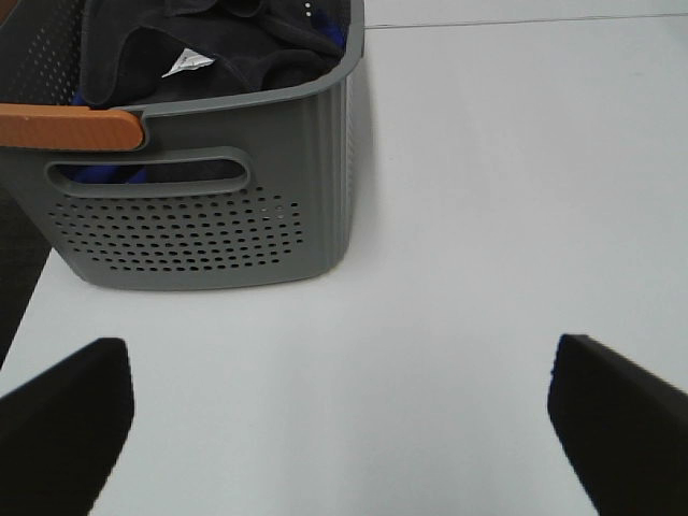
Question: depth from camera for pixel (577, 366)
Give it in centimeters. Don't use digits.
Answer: eleven centimetres

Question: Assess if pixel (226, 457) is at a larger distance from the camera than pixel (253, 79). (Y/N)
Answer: N

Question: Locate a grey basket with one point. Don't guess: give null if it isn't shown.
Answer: (205, 230)

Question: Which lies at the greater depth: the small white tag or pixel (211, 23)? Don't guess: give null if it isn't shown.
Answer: pixel (211, 23)

